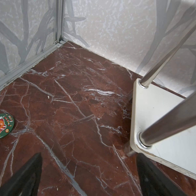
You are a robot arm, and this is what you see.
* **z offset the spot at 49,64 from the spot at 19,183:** 28.2 cm
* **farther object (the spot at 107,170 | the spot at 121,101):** the spot at 121,101
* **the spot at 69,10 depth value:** 43.2 cm
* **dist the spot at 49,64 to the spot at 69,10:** 24.7 cm
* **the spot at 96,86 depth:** 35.2 cm
